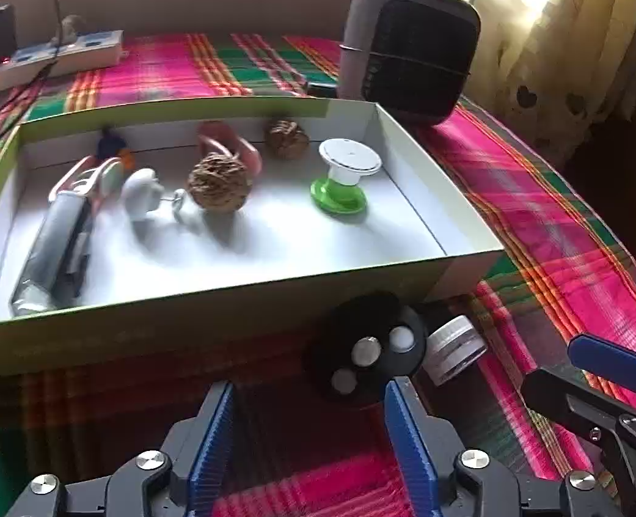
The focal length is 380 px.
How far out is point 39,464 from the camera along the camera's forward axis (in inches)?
3.53

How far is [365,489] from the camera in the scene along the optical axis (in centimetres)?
11.4

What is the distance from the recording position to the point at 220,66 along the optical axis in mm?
349

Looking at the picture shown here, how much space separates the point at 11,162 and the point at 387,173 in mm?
237

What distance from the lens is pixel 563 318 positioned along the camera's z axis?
20.0 cm

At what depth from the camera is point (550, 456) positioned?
0.440 ft

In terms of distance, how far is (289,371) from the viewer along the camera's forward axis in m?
0.141

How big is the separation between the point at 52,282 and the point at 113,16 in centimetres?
51.4

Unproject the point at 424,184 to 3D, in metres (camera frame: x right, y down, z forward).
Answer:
(0.064, -0.045, 0.218)

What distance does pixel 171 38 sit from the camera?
40.8 cm

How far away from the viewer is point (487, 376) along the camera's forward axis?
0.523 feet

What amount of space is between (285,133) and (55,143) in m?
0.142

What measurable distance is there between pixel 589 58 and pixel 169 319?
89.4cm

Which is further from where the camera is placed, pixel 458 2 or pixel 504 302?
pixel 458 2

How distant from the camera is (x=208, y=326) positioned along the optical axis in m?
0.125

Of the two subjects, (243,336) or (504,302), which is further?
(504,302)

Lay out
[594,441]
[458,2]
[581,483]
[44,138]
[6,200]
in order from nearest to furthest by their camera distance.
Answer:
[581,483] → [594,441] → [6,200] → [44,138] → [458,2]

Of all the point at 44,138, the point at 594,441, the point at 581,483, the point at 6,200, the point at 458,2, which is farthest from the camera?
the point at 458,2

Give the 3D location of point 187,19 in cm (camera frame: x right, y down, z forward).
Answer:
(-19.3, -36.5, 46.2)

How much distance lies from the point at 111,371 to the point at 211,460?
6.6 centimetres

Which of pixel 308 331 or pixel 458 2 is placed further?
pixel 458 2

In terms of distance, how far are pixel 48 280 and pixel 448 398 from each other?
16.7 centimetres

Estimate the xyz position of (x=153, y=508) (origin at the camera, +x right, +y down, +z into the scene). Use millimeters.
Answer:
(-34, 51, 59)
